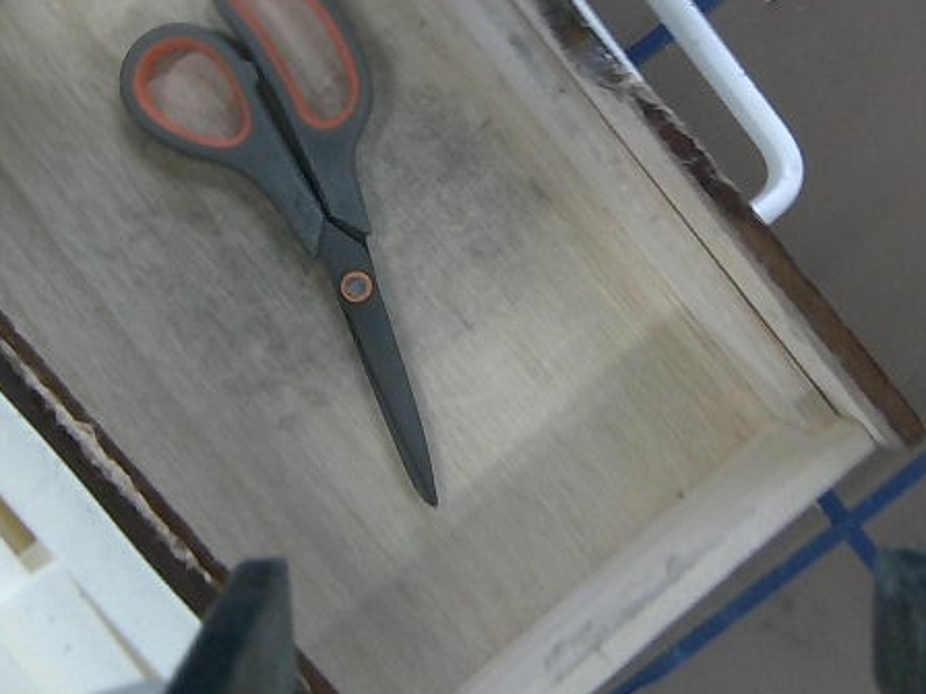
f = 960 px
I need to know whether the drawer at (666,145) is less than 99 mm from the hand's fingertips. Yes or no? No.
